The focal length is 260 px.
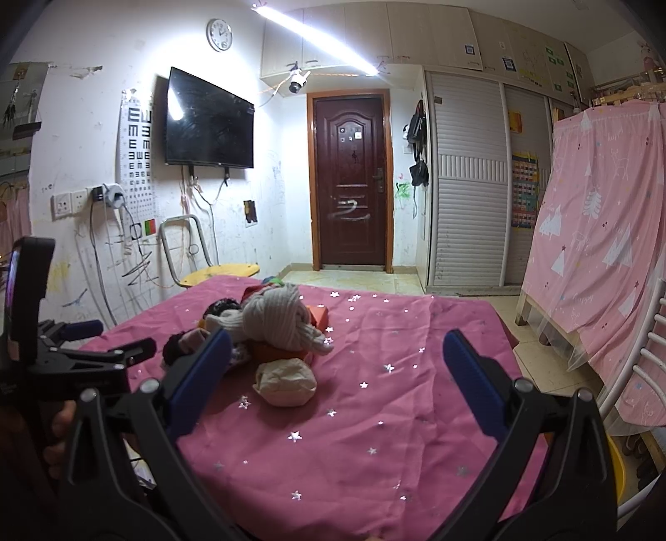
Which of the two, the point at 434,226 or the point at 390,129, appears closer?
the point at 434,226

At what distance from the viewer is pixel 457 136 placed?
176.3cm

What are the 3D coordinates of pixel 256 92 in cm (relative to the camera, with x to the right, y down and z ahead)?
(-72.0, -151.7, 183.4)

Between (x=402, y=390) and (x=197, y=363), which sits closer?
(x=197, y=363)

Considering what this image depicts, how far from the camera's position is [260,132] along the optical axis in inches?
80.30

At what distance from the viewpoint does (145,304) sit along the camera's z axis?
96.2cm

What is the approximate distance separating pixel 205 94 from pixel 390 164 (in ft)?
6.23

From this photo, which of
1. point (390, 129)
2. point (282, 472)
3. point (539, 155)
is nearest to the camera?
point (282, 472)

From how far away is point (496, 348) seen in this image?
0.26 meters

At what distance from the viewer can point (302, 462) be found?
144mm

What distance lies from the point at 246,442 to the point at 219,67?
2.02 m

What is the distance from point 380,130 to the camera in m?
2.47

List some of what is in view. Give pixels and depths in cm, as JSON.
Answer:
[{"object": "knit roll", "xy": [279, 318], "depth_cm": 23.0}]

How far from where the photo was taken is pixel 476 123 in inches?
66.64

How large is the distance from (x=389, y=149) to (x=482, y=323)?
8.146 ft

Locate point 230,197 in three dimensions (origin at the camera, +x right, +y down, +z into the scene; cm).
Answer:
(-76.7, -47.4, 170.1)

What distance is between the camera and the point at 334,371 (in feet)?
0.83

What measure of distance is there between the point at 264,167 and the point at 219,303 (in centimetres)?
216.0
